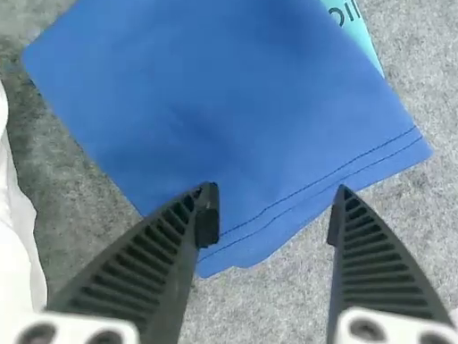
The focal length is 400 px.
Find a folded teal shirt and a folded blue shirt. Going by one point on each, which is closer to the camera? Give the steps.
Folded teal shirt: at (352, 4), depth ≈ 25.3 cm
Folded blue shirt: at (223, 86), depth ≈ 20.7 cm
Compare the depths: 20.7 < 25.3
Closer: folded blue shirt
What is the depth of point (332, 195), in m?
0.216
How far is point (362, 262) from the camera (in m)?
0.095
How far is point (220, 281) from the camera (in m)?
0.254
